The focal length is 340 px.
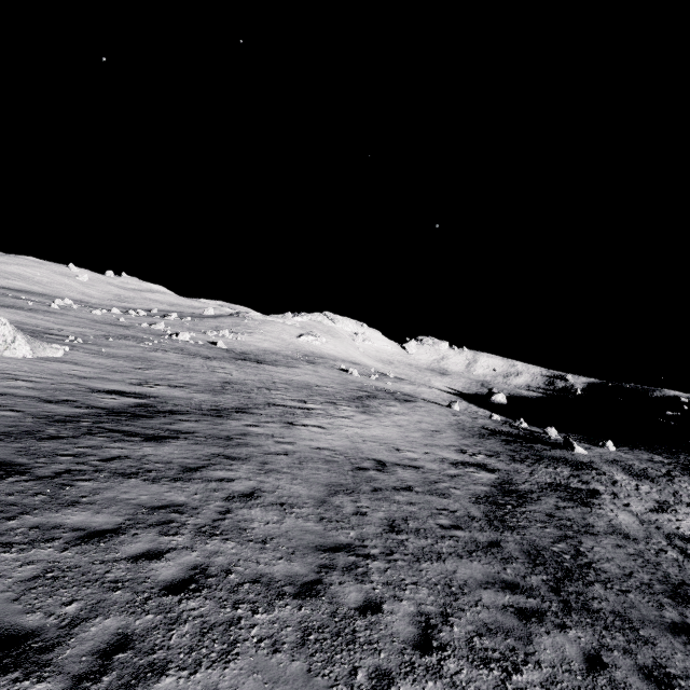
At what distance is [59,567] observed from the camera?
5469 mm

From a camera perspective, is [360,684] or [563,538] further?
[563,538]

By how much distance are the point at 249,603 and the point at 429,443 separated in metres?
19.4

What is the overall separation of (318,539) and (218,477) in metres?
3.95

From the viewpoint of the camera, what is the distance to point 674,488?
22.6 m

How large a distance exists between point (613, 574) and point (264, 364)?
1630 inches

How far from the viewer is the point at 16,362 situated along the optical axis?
1870 cm

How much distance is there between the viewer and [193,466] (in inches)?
424

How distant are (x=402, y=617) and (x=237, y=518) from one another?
4277 millimetres

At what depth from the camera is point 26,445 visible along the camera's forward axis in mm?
9484

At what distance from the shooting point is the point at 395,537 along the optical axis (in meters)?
9.27

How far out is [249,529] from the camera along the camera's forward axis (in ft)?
26.0

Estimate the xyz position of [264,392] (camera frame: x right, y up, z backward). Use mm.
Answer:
(-6282, -3753, -26984)

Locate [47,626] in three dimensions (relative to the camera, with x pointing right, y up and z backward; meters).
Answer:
(-3.81, -3.62, -4.43)

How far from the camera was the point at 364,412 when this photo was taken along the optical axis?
2909 centimetres

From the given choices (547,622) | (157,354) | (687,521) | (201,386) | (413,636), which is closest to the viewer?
(413,636)

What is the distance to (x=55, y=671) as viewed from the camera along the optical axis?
12.8ft

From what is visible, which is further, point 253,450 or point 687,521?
point 687,521

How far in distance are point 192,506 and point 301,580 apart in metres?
3.45

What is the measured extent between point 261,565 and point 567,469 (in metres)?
24.2

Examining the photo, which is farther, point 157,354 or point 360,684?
point 157,354

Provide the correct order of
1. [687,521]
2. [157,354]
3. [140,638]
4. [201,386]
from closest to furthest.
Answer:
[140,638] → [687,521] → [201,386] → [157,354]

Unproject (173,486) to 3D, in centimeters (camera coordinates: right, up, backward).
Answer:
(-454, -375, -912)
